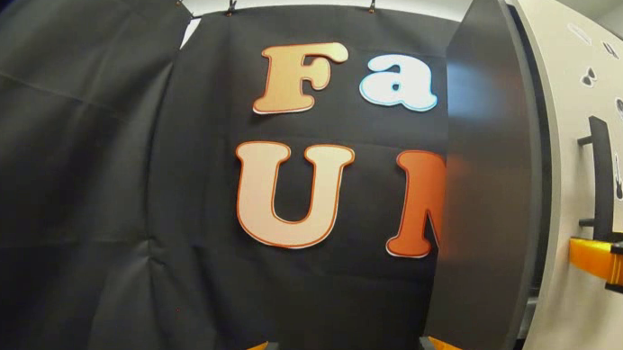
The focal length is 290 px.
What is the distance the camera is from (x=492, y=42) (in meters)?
0.355

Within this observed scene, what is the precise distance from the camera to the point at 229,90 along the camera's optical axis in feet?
2.902

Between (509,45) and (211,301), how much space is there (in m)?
0.993

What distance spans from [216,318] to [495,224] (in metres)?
0.820

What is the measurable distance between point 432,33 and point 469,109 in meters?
0.618

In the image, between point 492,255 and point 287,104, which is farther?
point 287,104

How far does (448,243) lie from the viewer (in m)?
0.497

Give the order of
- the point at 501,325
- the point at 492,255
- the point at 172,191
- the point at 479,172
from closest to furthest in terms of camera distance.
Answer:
the point at 501,325 → the point at 492,255 → the point at 479,172 → the point at 172,191

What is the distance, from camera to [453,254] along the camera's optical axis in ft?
1.524

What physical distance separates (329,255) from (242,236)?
0.831 feet

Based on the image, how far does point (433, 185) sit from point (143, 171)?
81.9cm

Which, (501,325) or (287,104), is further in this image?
(287,104)

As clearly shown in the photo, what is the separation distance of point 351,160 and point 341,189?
0.091 metres

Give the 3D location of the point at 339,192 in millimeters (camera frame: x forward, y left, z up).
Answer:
(745, -74, -50)

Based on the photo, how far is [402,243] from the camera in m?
0.677

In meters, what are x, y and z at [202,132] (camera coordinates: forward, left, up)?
(0.841, 0.338, 0.156)

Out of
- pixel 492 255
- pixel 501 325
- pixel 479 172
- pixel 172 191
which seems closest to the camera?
pixel 501 325

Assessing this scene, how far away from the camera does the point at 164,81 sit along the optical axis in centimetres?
84.1

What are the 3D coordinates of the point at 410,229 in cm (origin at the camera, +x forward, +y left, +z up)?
(68.0, -24.8, -15.4)

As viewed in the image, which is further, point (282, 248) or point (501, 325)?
point (282, 248)

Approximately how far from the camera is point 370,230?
2.325 ft

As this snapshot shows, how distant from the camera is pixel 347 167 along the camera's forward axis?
75.5cm

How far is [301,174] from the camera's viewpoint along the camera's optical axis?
78.0 cm
